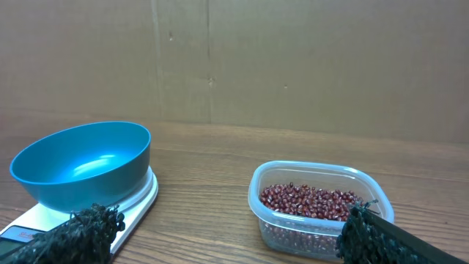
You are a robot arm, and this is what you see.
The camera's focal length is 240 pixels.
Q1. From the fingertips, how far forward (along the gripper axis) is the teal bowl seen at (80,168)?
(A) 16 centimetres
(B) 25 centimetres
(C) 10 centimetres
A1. B

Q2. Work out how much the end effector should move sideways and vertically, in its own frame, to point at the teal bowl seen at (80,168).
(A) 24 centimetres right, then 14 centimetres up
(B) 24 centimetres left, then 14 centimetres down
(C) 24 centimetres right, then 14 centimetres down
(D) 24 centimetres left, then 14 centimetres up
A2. B

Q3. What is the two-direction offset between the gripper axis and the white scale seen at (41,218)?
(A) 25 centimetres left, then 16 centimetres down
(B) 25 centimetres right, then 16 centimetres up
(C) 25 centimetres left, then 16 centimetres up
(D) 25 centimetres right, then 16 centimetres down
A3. A

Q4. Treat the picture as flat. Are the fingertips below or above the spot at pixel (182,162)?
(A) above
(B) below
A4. B

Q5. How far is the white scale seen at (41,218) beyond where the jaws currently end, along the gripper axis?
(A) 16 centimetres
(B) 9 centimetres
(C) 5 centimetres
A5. A

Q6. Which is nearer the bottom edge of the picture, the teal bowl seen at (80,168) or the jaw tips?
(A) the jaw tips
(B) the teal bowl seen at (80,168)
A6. A

